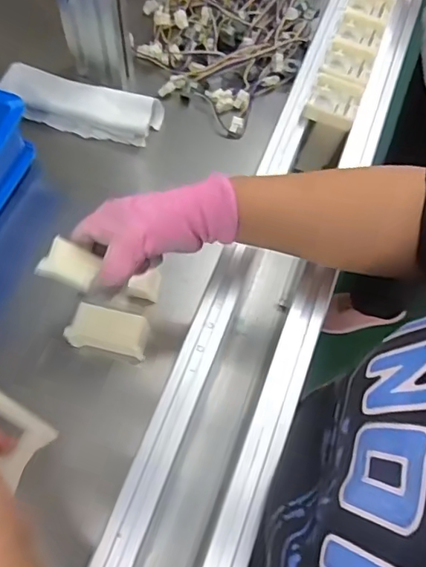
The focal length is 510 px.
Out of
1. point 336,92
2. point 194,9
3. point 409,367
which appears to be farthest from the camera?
point 194,9

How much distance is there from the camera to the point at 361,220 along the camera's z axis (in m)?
0.406

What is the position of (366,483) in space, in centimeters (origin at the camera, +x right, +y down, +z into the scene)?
(7.3, 9.6, 25.9)

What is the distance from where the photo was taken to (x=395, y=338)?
0.304 metres

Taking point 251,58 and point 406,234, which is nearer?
point 406,234

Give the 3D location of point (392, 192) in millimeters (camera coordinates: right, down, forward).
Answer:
(133, -69, 397)

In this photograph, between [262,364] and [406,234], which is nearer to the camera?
[406,234]

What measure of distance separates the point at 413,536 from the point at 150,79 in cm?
71.2

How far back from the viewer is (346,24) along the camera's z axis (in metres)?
0.590

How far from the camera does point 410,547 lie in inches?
9.03

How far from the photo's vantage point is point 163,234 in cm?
38.7

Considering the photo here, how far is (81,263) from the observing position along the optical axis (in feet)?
1.356

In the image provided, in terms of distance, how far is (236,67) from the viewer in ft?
2.381

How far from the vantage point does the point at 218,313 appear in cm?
45.7

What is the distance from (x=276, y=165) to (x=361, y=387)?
0.439m

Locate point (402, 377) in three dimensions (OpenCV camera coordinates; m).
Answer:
(0.097, 0.048, 0.277)

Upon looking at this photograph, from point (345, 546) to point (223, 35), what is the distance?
2.291 feet

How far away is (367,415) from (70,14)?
61.4cm

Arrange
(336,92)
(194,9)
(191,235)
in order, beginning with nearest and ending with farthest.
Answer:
(191,235), (336,92), (194,9)

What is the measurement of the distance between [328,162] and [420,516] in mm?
435

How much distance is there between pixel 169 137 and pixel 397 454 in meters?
0.599

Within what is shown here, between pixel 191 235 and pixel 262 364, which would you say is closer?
pixel 191 235

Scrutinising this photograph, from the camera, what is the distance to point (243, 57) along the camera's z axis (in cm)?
71.6
